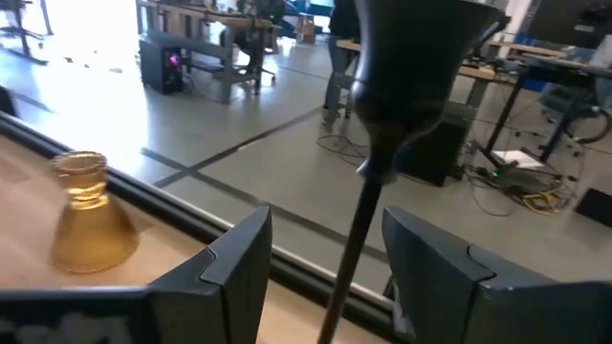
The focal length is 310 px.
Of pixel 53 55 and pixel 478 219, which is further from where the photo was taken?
pixel 53 55

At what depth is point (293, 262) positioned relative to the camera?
30.0 cm

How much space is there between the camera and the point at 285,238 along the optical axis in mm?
1709

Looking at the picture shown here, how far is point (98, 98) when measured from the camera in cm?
305.9

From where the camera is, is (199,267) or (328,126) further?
(328,126)

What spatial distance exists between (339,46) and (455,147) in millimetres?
1219

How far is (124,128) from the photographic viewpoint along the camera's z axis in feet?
8.446

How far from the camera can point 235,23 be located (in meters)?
2.982

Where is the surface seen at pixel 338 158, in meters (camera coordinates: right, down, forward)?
(0.295, -0.103, 2.711)

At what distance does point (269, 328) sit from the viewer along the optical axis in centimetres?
24.9

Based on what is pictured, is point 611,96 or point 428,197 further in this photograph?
point 611,96

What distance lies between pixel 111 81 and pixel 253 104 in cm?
167.9

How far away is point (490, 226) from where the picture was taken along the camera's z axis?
2130mm

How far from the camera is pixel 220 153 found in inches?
96.69

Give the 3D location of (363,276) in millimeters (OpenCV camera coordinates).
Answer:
(299, 533, 1553)

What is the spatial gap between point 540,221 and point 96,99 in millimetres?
4007

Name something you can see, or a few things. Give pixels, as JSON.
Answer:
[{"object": "thin stem", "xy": [356, 238]}]

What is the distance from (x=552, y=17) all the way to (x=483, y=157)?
1.197 metres
